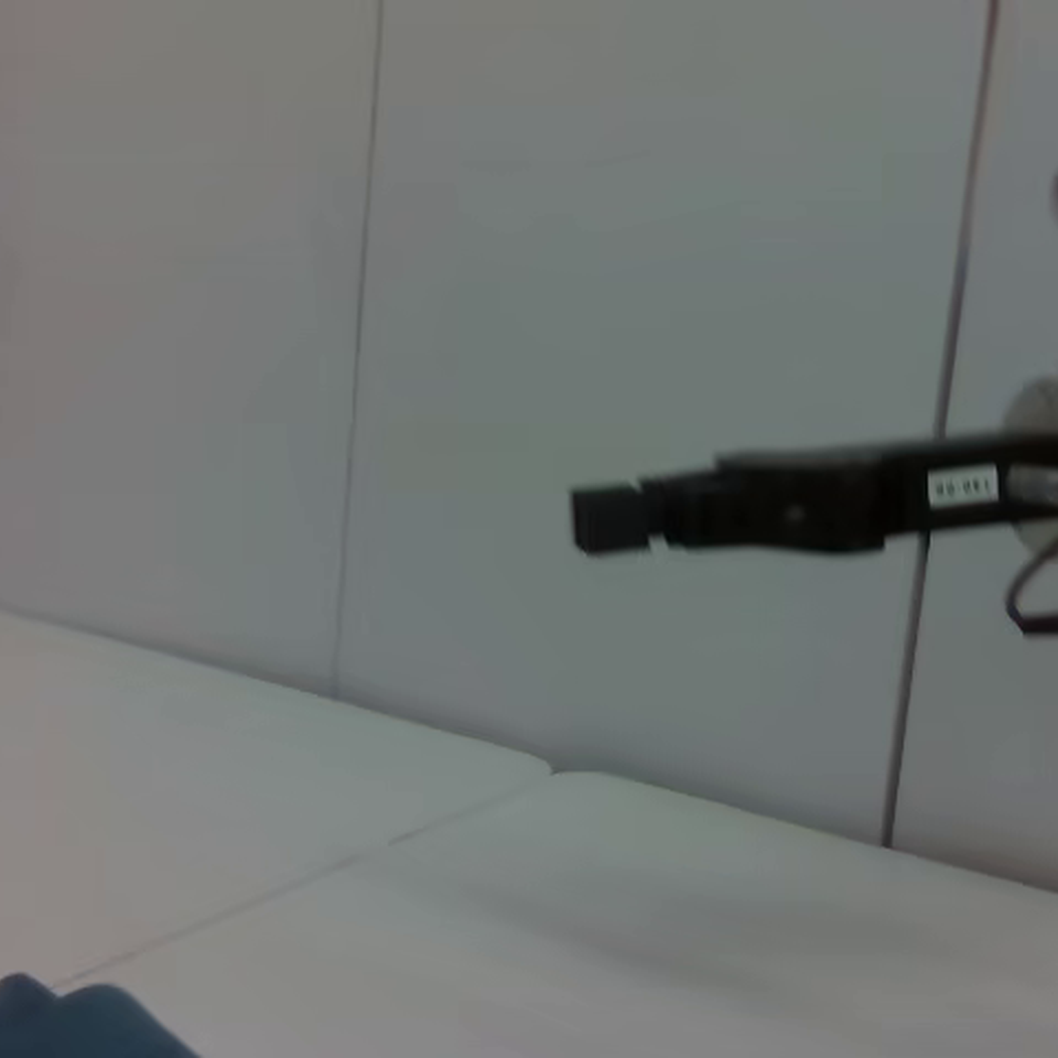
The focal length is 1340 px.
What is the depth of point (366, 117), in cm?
91.2
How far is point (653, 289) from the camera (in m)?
0.800
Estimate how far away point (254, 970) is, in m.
0.530
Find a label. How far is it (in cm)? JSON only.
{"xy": [966, 486], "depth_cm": 43.8}
